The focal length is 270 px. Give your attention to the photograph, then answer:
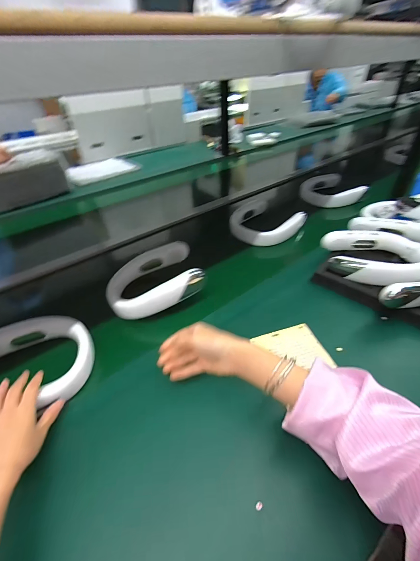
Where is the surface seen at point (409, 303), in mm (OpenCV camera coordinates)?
(370, 42, 497)

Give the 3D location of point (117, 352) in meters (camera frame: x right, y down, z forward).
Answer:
(-0.185, 0.144, 0.536)

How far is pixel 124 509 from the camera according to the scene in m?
0.34

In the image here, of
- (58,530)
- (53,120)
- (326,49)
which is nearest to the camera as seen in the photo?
(58,530)

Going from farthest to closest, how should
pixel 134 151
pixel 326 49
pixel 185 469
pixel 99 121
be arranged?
pixel 134 151 > pixel 99 121 > pixel 326 49 > pixel 185 469

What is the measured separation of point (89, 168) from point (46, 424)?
1311 mm

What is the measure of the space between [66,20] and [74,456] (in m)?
0.49

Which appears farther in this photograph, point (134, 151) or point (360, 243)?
point (134, 151)

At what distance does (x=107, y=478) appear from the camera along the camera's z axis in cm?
36.1

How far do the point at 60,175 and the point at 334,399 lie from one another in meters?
1.23

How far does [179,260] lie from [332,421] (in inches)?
18.99

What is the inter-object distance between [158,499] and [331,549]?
0.21 meters

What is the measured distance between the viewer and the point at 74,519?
12.78 inches

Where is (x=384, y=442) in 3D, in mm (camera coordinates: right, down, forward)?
(173, 160, 266)

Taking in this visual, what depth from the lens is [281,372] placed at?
33.7 cm

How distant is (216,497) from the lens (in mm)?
359

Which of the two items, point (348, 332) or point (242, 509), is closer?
point (242, 509)

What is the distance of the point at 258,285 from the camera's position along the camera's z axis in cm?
63.4

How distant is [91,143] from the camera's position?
4.623ft

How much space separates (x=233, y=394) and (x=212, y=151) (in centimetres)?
149.2

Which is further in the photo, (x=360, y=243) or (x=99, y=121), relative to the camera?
(x=99, y=121)

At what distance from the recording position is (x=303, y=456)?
36.4cm

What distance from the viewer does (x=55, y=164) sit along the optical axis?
1.06m
